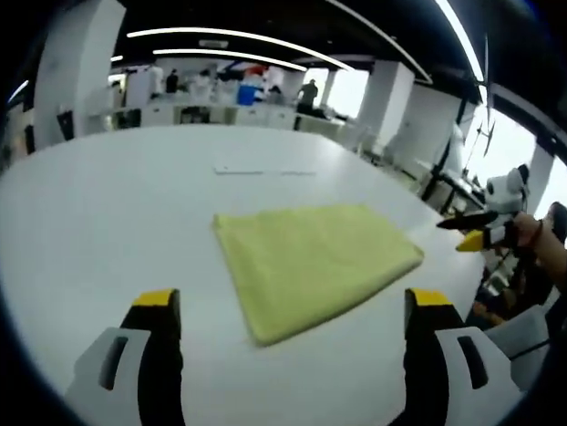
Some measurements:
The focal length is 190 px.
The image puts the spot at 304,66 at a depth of 217 inches.
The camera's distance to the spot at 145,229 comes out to 10 inches.
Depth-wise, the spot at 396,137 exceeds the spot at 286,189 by 129 inches.
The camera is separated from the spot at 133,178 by 14 inches.
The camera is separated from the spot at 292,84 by 217 inches.
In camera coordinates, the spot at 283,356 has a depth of 6 inches.
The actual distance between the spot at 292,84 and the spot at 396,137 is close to 154 inches.
